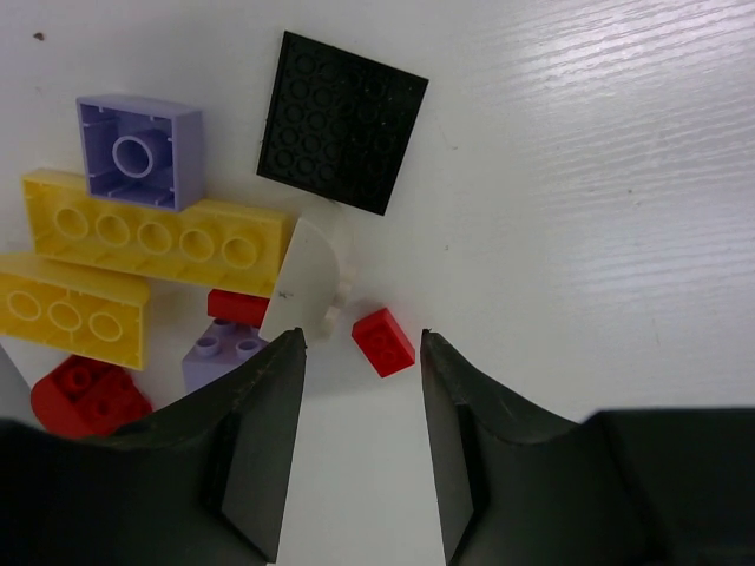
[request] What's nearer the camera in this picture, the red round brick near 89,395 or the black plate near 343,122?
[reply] the black plate
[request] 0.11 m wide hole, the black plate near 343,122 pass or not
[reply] yes
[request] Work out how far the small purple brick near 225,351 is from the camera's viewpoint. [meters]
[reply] 0.174 m
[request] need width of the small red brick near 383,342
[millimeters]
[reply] 18 mm
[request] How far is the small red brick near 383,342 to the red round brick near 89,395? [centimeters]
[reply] 12.6 cm
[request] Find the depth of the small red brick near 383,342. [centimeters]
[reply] 18.2 cm
